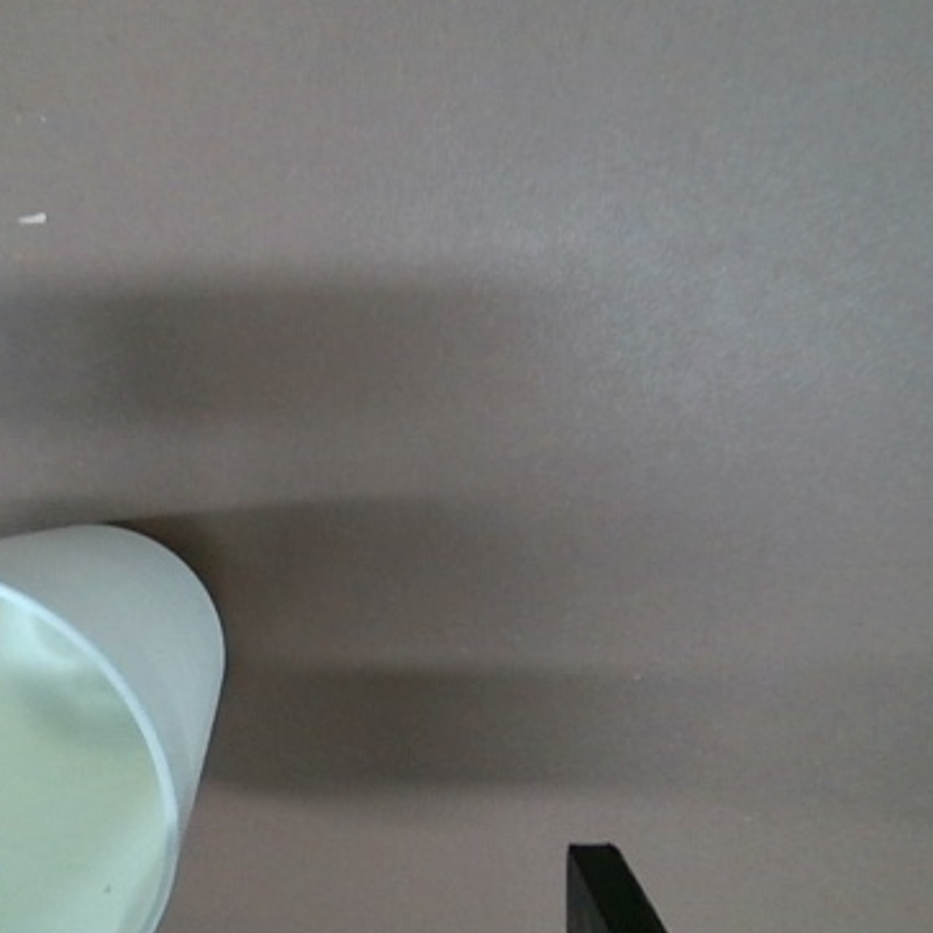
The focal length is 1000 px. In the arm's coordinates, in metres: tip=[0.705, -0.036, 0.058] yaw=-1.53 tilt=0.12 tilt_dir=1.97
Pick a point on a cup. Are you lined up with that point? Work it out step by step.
Cup: pixel (6, 698)
Where the gripper would land: (320, 725)
Error right in the image: about -0.070 m
Error up in the image: about 0.008 m
Image right, in the arm's axes = (cos(yaw), sin(yaw)) = (cos(-1.53), sin(-1.53)) = (0.041, -0.999)
Image up, in the arm's axes = (-sin(yaw), cos(yaw)) = (0.999, 0.041)
Move = error right * image right + error up * image up = -0.070 * (0.041, -0.999) + 0.008 * (0.999, 0.041) = (0.005, 0.070) m
Goal = tip + move = (0.705, -0.036) + (0.005, 0.070) = (0.710, 0.034) m
Length of the move = sqrt(0.005^2 + 0.070^2) = 0.070 m
Lined up (within 0.02 m)? 0.070 >= 0.02, so no
